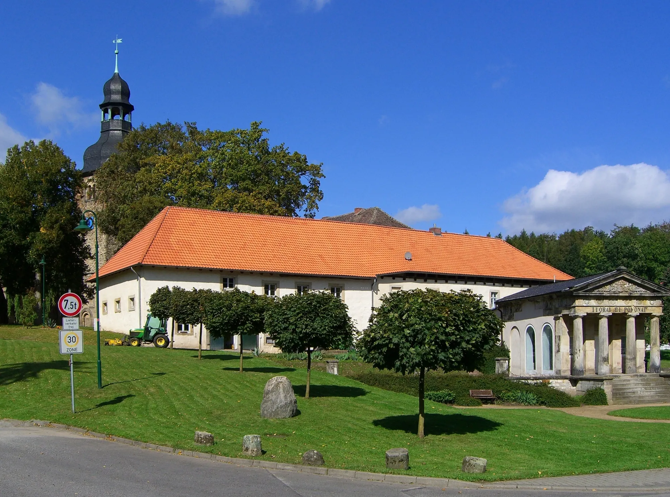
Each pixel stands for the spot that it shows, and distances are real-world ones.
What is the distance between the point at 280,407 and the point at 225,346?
20386 mm

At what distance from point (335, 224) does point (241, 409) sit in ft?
92.0

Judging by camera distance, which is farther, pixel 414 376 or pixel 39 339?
pixel 39 339

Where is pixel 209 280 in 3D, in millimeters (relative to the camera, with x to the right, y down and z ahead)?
(-6829, 1712, 37469)

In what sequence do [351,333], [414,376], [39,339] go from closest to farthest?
[351,333] < [414,376] < [39,339]

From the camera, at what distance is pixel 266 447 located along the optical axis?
15.0 meters

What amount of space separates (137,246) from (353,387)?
1924 centimetres

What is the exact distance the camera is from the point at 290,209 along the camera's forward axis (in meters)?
53.8

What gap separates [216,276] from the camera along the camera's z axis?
124ft

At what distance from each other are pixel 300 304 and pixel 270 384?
3.39 meters

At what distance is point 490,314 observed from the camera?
55.2 feet

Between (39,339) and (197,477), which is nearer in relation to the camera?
(197,477)

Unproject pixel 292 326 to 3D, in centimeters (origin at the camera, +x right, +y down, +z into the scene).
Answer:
(-131, 239, 2109)

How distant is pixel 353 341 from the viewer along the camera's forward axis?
883 inches

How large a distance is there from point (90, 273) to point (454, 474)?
53919 millimetres

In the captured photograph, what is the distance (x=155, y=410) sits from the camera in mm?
18797

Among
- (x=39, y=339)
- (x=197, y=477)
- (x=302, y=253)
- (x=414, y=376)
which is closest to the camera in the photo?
(x=197, y=477)

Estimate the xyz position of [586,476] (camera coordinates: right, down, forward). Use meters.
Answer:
(4.93, 4.47, 13.52)

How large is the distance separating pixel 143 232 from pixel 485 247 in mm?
22873

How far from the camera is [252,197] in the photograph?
1938 inches

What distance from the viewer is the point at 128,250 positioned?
4016 cm

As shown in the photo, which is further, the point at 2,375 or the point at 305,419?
the point at 2,375

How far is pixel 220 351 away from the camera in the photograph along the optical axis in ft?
115
